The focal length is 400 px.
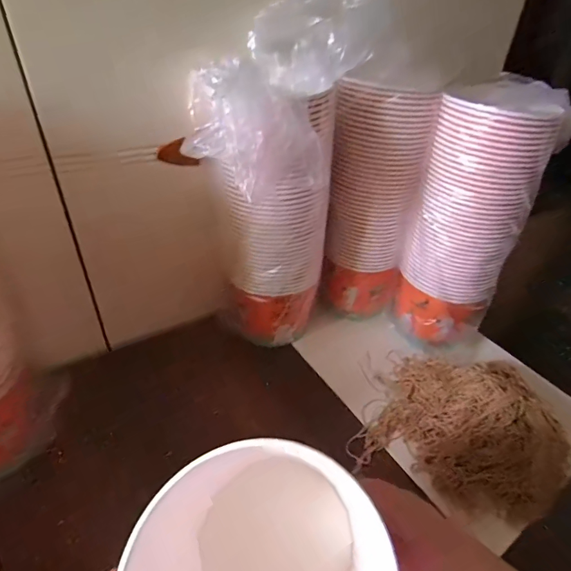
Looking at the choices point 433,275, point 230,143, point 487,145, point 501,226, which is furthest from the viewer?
point 433,275

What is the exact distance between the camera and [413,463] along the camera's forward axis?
0.564 metres

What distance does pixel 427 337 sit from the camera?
729mm

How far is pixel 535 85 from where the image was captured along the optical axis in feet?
1.883

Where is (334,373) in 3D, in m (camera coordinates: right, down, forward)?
(0.086, 0.153, 0.695)

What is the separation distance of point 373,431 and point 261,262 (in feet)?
0.998

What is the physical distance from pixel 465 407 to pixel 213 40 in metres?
0.807

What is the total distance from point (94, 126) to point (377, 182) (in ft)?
2.048

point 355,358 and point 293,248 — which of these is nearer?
point 293,248

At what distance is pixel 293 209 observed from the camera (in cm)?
56.8

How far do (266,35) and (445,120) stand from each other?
26.7 cm

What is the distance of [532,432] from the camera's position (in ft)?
1.790

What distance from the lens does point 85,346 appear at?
0.714 metres

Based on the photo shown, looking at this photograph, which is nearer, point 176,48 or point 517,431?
point 517,431

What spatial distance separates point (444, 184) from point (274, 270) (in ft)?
0.929

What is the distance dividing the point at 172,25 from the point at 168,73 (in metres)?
0.086

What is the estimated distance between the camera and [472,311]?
68.5 cm

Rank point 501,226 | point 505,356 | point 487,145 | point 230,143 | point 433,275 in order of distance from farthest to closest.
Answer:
point 505,356 → point 433,275 → point 501,226 → point 487,145 → point 230,143

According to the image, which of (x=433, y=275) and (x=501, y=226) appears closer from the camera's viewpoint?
(x=501, y=226)

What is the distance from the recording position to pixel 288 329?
70.1 centimetres

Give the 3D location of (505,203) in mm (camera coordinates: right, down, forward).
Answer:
(317, -118, 560)

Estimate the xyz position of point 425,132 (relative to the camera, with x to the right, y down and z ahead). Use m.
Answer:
(0.205, -0.222, 0.575)

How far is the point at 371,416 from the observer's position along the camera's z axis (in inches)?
24.73
